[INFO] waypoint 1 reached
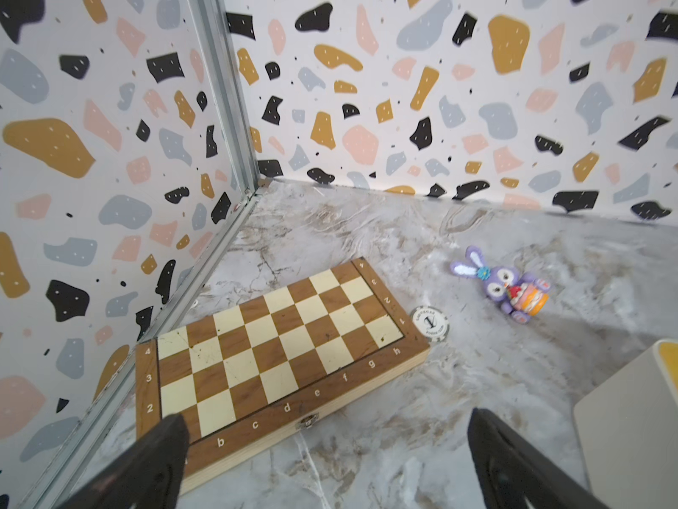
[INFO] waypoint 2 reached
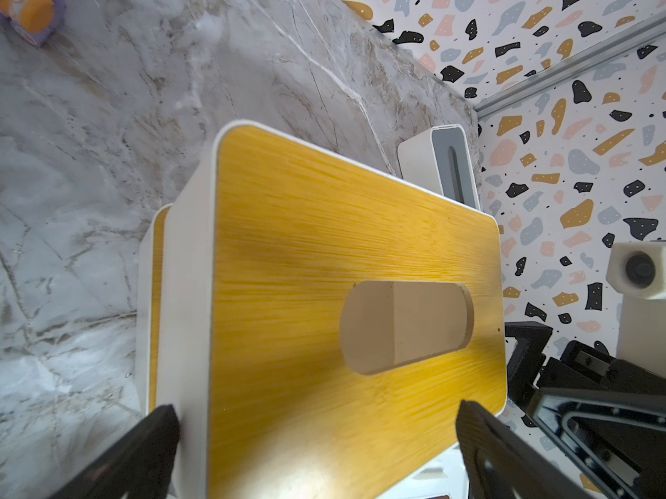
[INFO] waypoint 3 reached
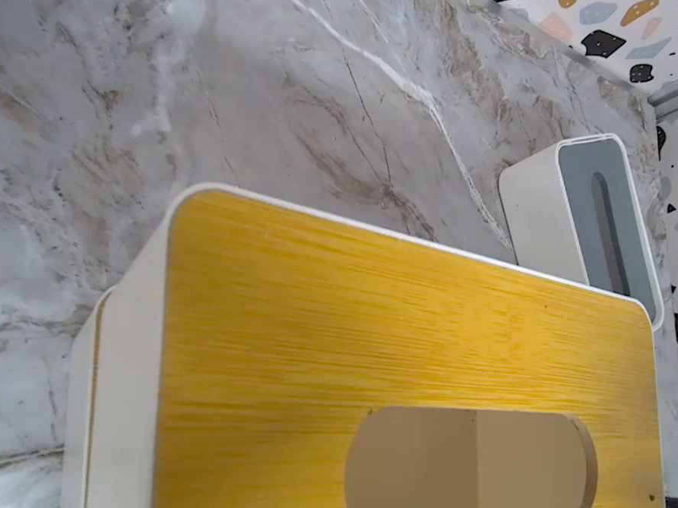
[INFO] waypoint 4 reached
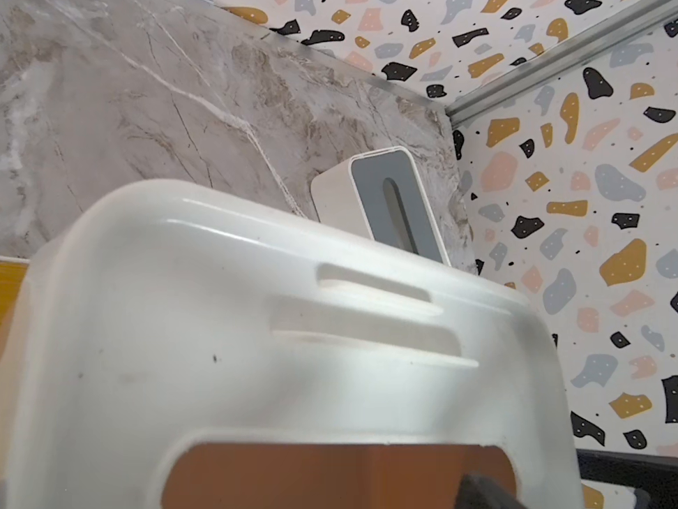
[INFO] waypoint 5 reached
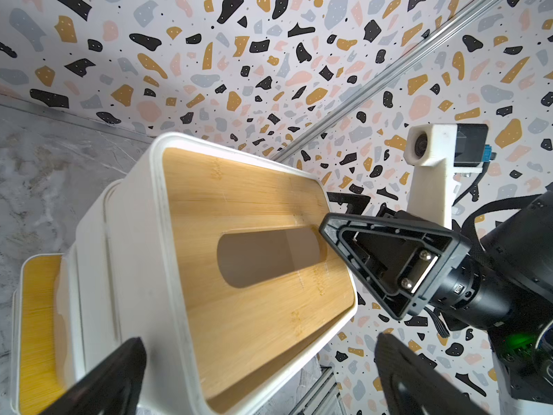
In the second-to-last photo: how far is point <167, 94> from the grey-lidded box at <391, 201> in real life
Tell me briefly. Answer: About 26.1 cm.
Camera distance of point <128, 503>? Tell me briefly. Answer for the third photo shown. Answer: 10.8 cm or so.
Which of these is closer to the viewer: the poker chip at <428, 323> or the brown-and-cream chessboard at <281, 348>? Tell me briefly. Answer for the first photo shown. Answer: Closer: the brown-and-cream chessboard
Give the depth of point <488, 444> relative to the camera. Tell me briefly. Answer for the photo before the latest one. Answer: About 16.5 cm from the camera.
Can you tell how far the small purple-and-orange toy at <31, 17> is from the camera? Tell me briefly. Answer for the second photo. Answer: Looks like 17.1 cm.
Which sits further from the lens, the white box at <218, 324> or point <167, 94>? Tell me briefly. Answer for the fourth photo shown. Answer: Point <167, 94> is the farther one.
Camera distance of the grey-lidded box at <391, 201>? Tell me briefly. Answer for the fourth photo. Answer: Close to 53.8 cm.
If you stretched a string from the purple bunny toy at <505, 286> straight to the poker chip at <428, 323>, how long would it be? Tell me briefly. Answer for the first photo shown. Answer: My estimate is 9.1 cm.
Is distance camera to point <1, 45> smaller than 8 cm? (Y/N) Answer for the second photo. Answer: N.
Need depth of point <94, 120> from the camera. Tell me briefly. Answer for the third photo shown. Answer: Point <94, 120> sits about 29.8 cm away.
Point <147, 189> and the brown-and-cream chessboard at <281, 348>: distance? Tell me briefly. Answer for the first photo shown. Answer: approx 25.7 cm
